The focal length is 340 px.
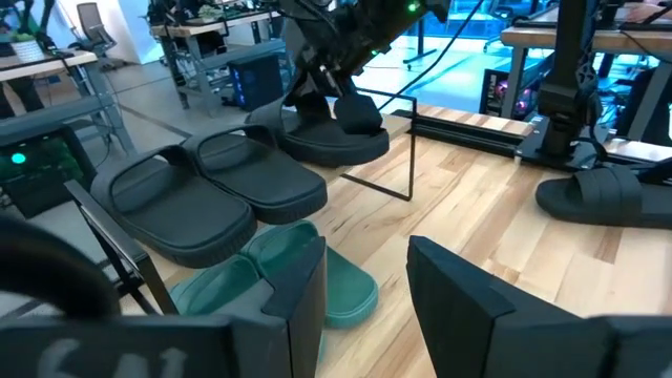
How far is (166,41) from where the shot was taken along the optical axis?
3.36 metres

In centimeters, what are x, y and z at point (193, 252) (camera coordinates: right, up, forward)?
(-11.0, -4.6, 25.8)

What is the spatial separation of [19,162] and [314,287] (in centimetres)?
284.4

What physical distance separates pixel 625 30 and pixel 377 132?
181.8 cm

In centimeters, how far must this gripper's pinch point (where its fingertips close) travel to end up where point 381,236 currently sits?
41.9

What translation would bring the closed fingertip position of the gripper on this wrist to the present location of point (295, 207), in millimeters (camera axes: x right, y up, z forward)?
(-48, 6, 191)

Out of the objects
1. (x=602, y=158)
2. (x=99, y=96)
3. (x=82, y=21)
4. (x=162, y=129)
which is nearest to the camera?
(x=602, y=158)

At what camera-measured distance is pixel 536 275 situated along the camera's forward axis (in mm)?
433

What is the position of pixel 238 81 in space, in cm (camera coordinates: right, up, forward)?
(-97.1, 108.6, 331.4)

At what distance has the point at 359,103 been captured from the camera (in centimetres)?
37.5

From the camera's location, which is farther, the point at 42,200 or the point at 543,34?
the point at 42,200

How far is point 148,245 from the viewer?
11.43 inches

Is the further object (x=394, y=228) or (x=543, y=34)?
(x=543, y=34)

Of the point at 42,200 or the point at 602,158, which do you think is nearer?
the point at 602,158

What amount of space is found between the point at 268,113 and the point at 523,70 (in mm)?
1940

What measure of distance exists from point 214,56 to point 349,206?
10.583 feet

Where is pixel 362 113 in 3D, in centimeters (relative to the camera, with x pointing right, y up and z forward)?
(2.7, 8.6, 37.4)

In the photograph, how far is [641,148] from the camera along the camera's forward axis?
646mm

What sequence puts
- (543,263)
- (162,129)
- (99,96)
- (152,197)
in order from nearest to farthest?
(152,197), (543,263), (99,96), (162,129)

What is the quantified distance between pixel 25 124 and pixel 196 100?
1934 millimetres

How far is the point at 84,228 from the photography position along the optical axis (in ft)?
6.69

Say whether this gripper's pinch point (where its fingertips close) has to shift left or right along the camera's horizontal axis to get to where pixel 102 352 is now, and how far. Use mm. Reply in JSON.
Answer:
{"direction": "left", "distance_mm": 34}

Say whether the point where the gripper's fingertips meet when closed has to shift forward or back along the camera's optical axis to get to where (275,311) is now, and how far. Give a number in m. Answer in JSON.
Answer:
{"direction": "back", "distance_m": 0.049}

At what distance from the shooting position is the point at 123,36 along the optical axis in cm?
541.5

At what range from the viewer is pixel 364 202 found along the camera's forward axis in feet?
1.99

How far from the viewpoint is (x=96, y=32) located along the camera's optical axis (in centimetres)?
549.3

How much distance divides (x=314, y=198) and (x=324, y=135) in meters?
0.11
